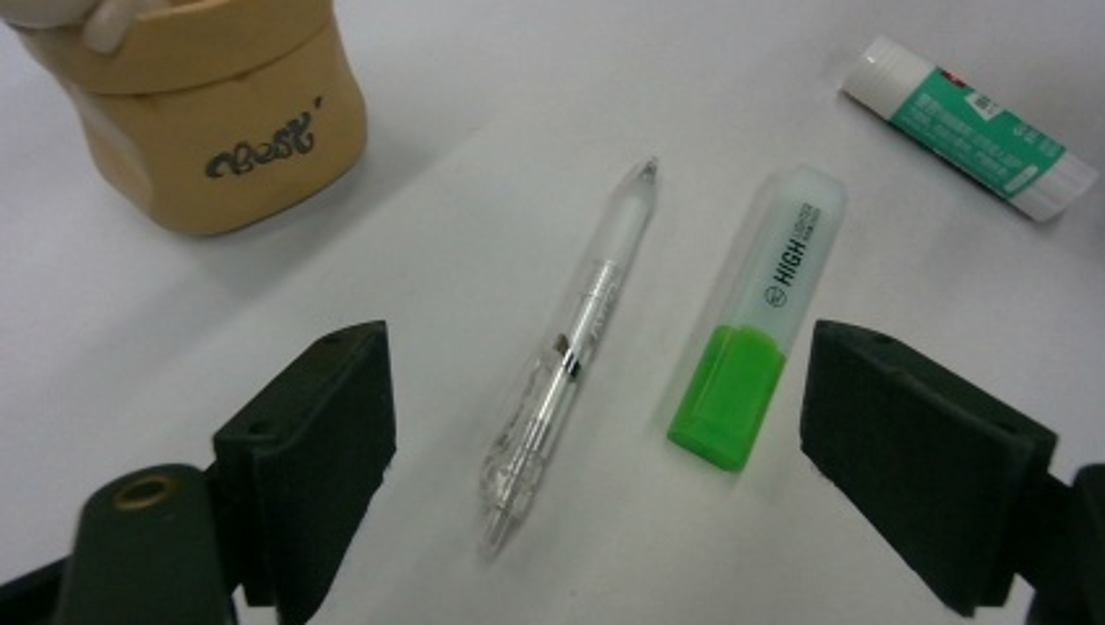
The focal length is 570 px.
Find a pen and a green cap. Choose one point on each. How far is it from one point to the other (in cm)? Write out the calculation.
Pen: at (517, 462), depth ≈ 16.3 cm
Green cap: at (723, 410), depth ≈ 16.7 cm
Offset in the image plane ≈ 6.2 cm
Depth offset = 16.7 − 16.3 = 0.4 cm
Straight-line distance = √(offset in the image plane² + depth offset²) = √(6.2² + 0.4²) = 6.2 cm
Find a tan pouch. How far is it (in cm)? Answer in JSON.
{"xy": [220, 108], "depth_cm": 14.9}
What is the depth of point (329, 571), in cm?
7.4
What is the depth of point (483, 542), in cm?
15.6
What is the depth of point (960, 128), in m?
0.219
